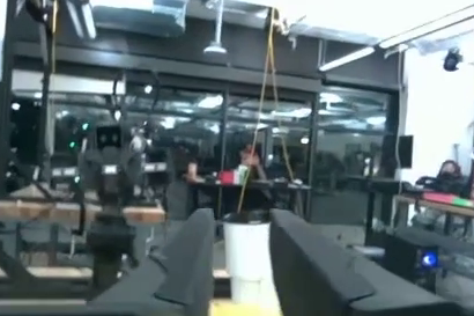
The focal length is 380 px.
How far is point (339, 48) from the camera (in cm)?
496.7
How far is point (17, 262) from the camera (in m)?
0.687
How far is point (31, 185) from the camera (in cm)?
188.4
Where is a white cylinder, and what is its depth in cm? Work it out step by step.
Location: (245, 236)
Edges: (245, 224), (254, 303)
Apparent size = sqrt((254 - 245)^2 + (303 - 224)^2) = 80 px
Real size: about 12.8 cm
Depth = focal length * real size / apparent size = 380 * 12.8 / 80 = 60.8 cm
